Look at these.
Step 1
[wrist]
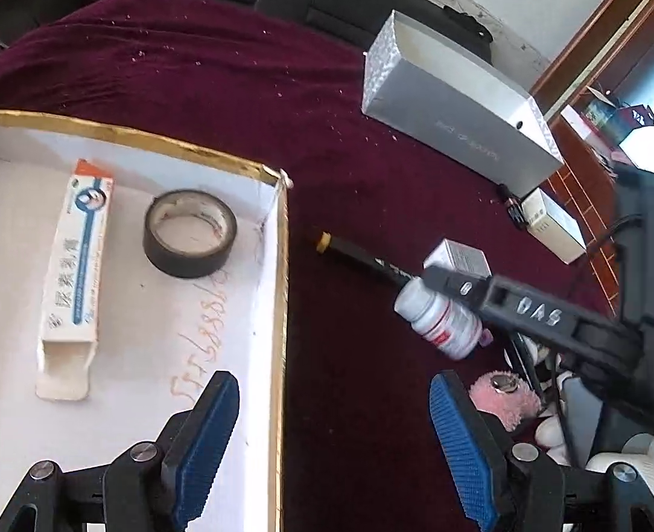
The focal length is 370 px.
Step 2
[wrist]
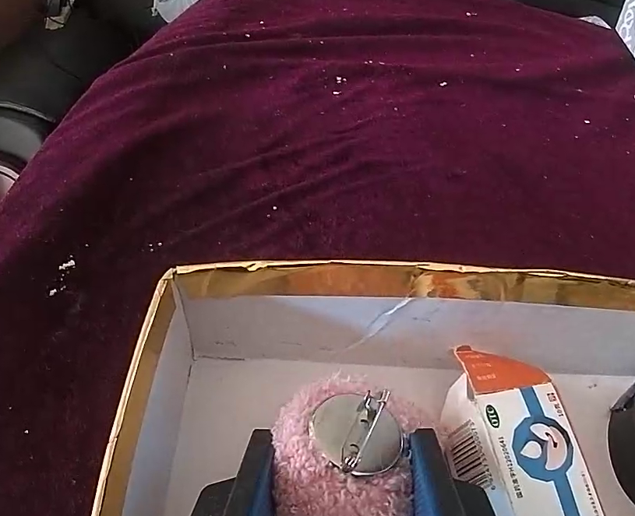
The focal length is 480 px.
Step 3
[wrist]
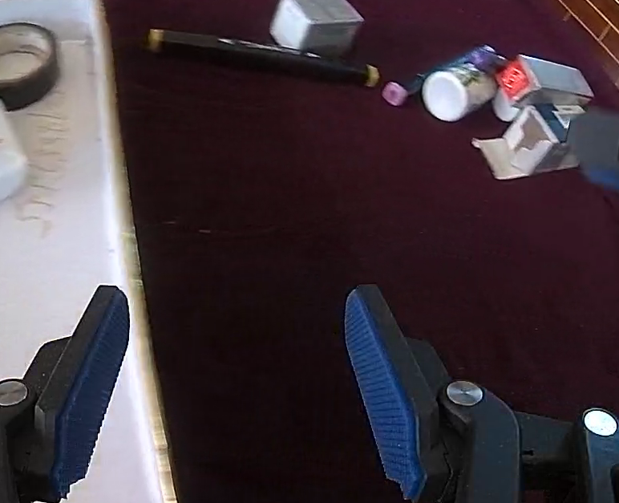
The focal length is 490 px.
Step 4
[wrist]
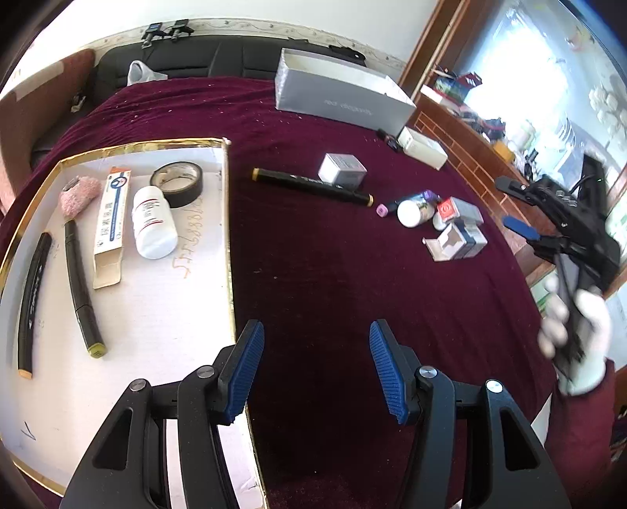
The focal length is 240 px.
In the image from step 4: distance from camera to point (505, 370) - 209 millimeters
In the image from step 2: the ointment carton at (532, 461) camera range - 111 millimeters
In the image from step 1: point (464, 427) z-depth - 82 millimeters
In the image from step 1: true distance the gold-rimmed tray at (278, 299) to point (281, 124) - 231 millimeters
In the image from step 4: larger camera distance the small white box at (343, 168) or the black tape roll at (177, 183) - the small white box
